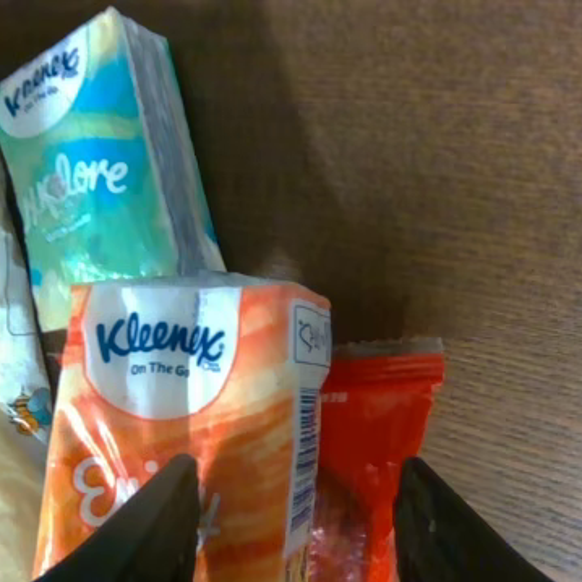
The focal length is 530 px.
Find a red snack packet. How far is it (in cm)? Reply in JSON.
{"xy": [383, 381], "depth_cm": 11.4}
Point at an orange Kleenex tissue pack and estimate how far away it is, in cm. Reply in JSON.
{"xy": [198, 350], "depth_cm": 9.2}
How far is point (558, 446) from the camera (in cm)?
12.5
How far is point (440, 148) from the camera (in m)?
0.131
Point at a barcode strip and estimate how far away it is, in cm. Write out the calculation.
Position in the image: (303, 492)
Edges: (300, 528), (310, 389)
Size in pixels = √((310 − 300)² + (528 − 389)²) = 139 px
True size ≈ 2.5 cm
Distance from the camera = focal length × true size / size in pixels = 530 × 2.5 / 139 = 9.5 cm
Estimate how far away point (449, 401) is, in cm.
13.4
